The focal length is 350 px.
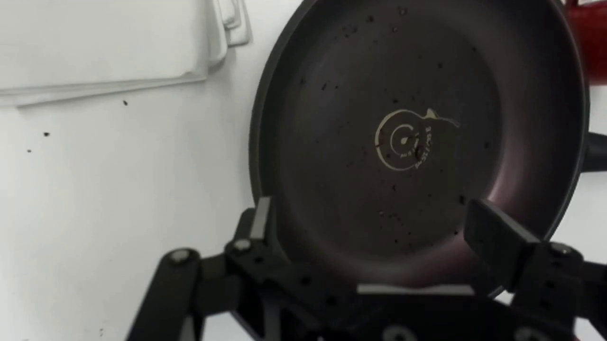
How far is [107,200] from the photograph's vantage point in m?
0.261

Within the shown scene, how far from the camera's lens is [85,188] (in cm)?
25.5

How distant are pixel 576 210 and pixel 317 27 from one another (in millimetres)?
381

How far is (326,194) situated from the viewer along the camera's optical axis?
304 millimetres

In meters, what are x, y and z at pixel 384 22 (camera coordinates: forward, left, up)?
(0.290, -0.067, 0.125)

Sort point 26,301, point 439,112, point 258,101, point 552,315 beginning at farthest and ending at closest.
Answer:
1. point 439,112
2. point 26,301
3. point 258,101
4. point 552,315

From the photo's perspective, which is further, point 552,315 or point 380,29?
point 380,29

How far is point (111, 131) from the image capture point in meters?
0.253

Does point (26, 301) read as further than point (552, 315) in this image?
Yes

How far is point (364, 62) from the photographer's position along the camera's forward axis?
292mm

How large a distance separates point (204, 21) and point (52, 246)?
19.7 cm

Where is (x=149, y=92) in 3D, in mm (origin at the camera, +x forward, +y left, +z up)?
(255, 113, 58)

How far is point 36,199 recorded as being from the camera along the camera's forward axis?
0.247 m

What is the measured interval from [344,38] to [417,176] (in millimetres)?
143

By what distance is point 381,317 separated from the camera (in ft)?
0.253

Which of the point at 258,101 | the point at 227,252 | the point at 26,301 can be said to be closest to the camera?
the point at 227,252

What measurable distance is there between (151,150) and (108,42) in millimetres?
78

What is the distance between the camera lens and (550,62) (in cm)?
31.2

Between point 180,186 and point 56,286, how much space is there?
11.7 cm

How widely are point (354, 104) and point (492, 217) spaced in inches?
6.93

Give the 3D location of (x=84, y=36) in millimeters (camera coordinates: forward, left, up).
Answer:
(223, 141, 87)

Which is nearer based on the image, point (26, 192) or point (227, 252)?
point (227, 252)

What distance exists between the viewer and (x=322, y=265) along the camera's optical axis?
30.1 cm
